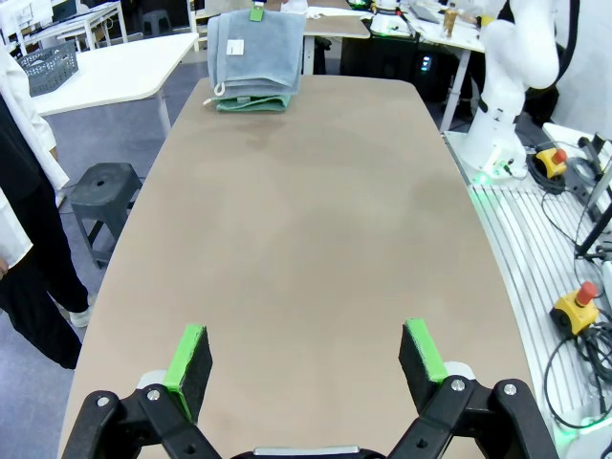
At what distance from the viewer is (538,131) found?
248.2cm

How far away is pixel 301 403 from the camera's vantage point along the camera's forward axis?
359 millimetres

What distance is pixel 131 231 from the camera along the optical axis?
51.5cm

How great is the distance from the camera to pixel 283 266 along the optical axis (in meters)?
0.480

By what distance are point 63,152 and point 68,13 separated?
1735 mm

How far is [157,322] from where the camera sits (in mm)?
415

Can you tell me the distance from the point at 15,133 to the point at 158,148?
165.9 cm

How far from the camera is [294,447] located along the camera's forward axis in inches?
12.78

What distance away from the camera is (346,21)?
1434mm

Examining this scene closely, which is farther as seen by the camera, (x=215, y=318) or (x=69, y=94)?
(x=69, y=94)

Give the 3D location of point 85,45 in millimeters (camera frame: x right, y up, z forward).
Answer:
(-2316, 2028, 2757)

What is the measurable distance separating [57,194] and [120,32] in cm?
241.6

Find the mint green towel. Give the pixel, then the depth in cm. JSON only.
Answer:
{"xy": [251, 104], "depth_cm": 74.8}

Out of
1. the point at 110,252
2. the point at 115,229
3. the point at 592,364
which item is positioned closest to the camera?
the point at 592,364

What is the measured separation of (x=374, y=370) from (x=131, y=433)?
34.6cm

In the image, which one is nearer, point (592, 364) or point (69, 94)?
point (592, 364)

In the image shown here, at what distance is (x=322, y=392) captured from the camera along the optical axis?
0.366 meters

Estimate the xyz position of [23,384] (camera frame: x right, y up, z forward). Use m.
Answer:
(-1.270, -0.671, 1.089)
